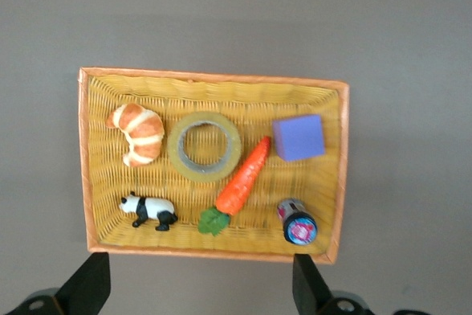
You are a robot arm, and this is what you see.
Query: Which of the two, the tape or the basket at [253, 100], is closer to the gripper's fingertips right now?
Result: tape
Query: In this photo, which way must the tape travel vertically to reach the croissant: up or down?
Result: up
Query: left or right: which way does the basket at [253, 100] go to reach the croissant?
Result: left
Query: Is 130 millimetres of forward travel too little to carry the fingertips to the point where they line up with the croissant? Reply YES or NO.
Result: YES.
